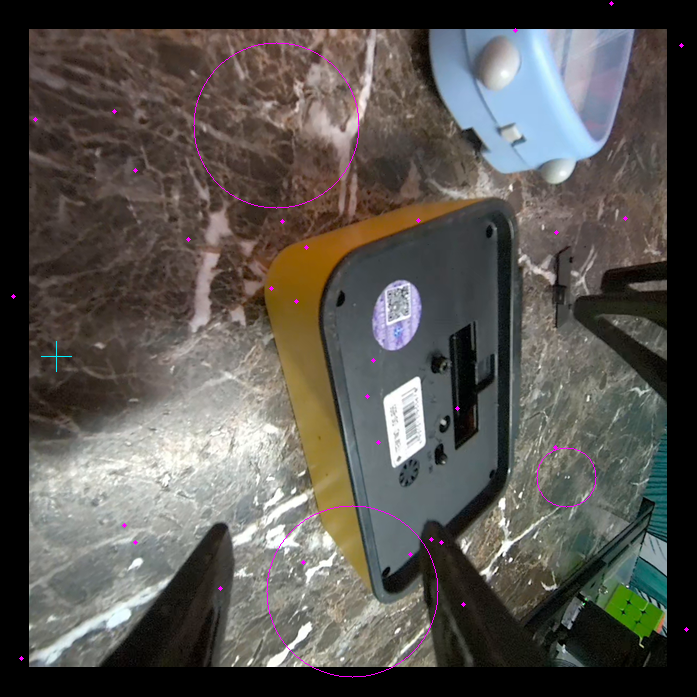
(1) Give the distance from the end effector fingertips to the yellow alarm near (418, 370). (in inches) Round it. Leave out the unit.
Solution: 3
